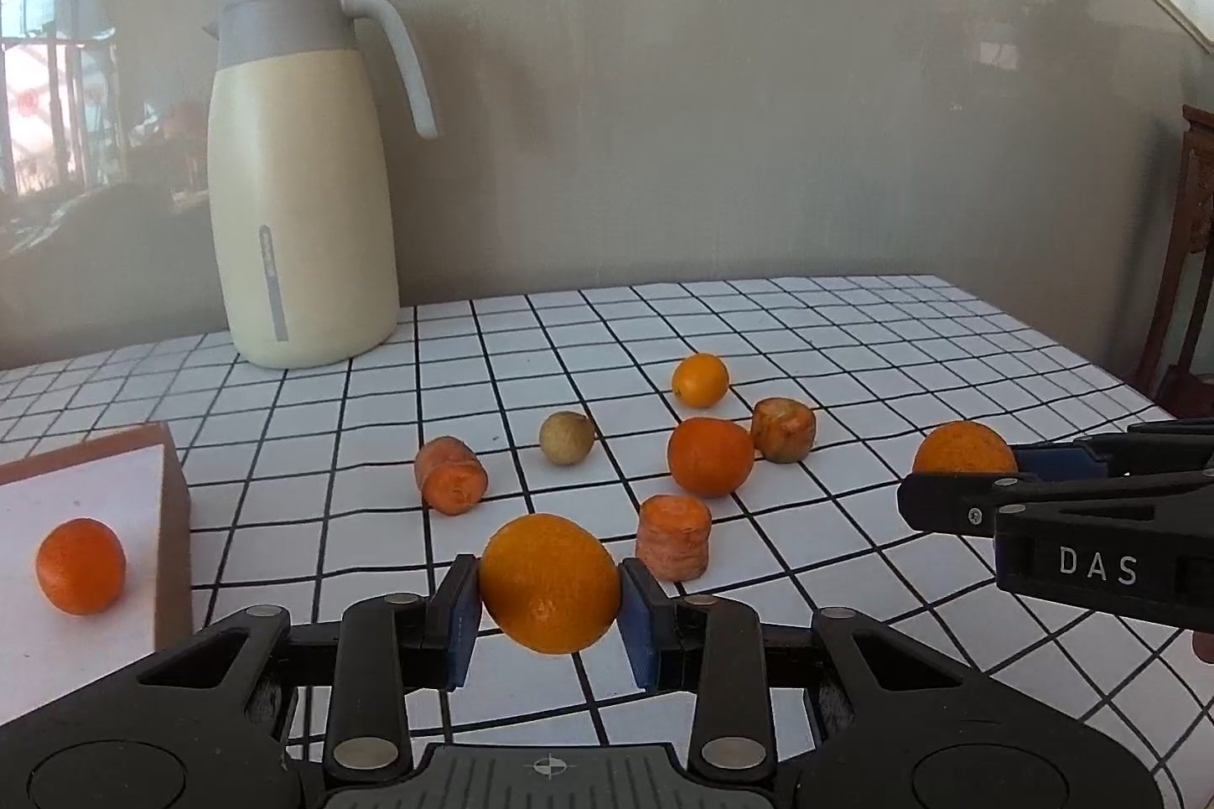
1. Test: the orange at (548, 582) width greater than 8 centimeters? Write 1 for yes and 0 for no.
0
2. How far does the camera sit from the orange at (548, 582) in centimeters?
13.4
